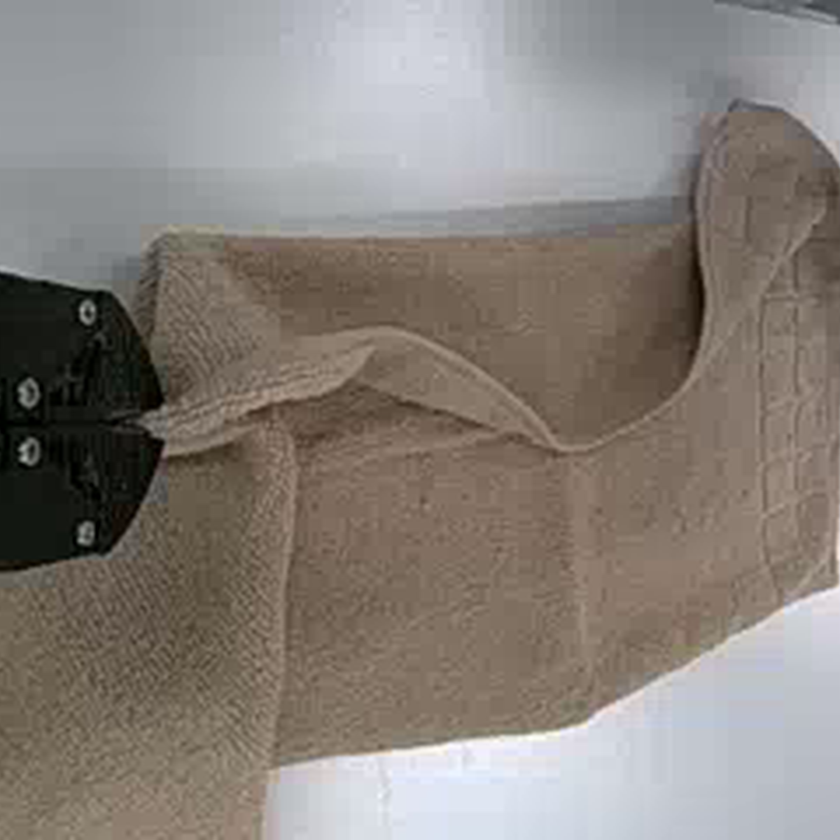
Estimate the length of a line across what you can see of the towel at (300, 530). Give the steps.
True span ≈ 19.0 cm
Opposite edges: (233, 235), (350, 750)
Span in the image = √((350 − 233)² + (750 − 235)²) = 528 px
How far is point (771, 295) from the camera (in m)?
0.388
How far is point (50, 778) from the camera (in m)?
0.222
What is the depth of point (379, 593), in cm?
28.9
